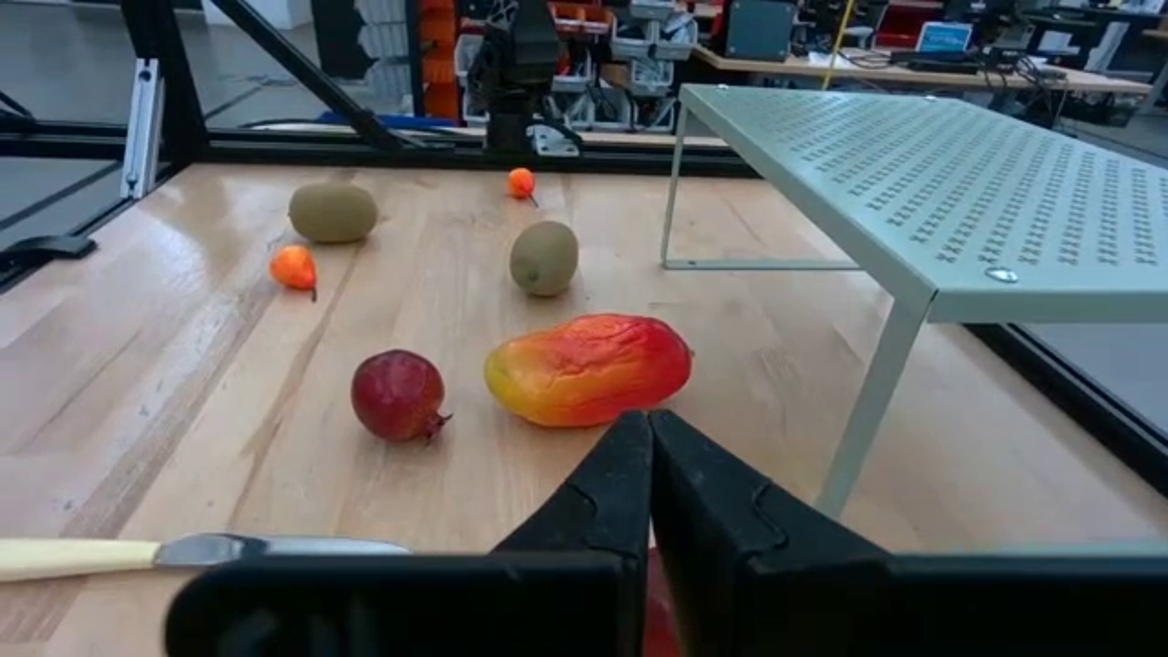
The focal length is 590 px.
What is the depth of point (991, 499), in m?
0.320
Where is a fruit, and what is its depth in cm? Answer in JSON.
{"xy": [586, 371], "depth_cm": 32.4}
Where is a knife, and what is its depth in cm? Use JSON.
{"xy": [33, 557], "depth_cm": 24.4}
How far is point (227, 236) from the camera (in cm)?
52.8
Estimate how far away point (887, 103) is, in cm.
44.2
